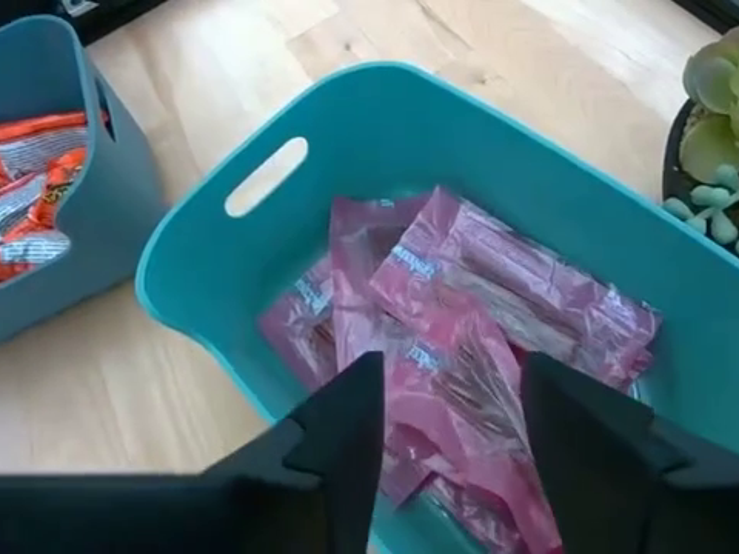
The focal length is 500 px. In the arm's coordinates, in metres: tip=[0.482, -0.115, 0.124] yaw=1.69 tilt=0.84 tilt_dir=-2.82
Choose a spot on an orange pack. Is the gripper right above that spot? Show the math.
Orange pack: pixel (16, 146)
Spot straight below the gripper: (489, 435)
Gap right in the picture ≈ -0.273 m
Gap up in the picture ≈ 0.173 m
Picture right, in the arm's axes = (cos(yaw), sin(yaw)) = (cos(1.69), sin(1.69)) = (-0.119, 0.993)
Picture up, in the arm's axes = (-sin(yaw), cos(yaw)) = (-0.993, -0.119)
Move = gap right · picture right + gap up · picture up = -0.273 · (-0.119, 0.993) + 0.173 · (-0.993, -0.119) = (-0.139, -0.292) m
Goal = tip + move = (0.482, -0.115) + (-0.139, -0.292) = (0.343, -0.407) m
Length of the move = √((-0.139)² + (-0.292)²) = 0.323 m
Lined up (within 0.02 m)? 0.323 ≥ 0.02, so no
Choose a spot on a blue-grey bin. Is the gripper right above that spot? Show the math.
Blue-grey bin: pixel (16, 76)
Spot straight below the gripper: (489, 435)
Gap right in the picture ≈ -0.262 m
Gap up in the picture ≈ 0.206 m
Picture right, in the arm's axes = (cos(yaw), sin(yaw)) = (cos(1.69), sin(1.69)) = (-0.119, 0.993)
Picture up, in the arm's axes = (-sin(yaw), cos(yaw)) = (-0.993, -0.119)
Move = gap right · picture right + gap up · picture up = -0.262 · (-0.119, 0.993) + 0.206 · (-0.993, -0.119) = (-0.173, -0.285) m
Goal = tip + move = (0.482, -0.115) + (-0.173, -0.285) = (0.309, -0.400) m
Length of the move = √((-0.173)² + (-0.285)²) = 0.333 m
Lined up (within 0.02 m)? 0.333 ≥ 0.02, so no
